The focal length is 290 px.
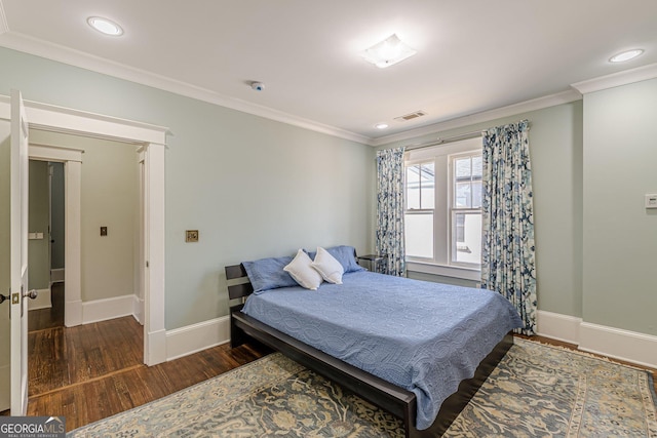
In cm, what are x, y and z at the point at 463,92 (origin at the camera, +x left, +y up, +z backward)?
(-146, 137, -316)

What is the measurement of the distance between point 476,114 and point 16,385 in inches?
190

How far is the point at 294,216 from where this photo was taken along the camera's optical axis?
399 cm

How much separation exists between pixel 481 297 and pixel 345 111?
104 inches

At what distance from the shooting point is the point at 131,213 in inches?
170

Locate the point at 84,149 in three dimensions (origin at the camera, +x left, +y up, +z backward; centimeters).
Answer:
(322, 92, -386)

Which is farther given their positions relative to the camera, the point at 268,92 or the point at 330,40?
the point at 268,92

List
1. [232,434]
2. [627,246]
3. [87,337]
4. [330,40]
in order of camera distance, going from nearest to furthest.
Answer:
[232,434] → [330,40] → [627,246] → [87,337]

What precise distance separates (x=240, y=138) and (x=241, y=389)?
257 cm

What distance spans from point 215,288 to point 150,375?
3.11 ft

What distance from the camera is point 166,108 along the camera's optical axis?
288cm

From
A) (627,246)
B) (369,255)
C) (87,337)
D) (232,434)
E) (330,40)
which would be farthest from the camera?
(369,255)

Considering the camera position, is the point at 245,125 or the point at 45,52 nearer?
the point at 45,52

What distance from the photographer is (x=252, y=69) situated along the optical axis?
2.65m

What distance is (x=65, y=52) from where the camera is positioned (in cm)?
232

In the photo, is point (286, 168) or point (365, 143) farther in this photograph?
point (365, 143)

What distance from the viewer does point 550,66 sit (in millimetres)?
2600

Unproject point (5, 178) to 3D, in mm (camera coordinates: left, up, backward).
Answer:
(2224, 276, -2014)

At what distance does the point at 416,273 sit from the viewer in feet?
15.0

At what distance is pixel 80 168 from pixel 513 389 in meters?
5.33

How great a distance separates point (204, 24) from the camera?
2021 millimetres

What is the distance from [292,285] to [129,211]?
2.78 meters

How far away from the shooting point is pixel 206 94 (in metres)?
3.11
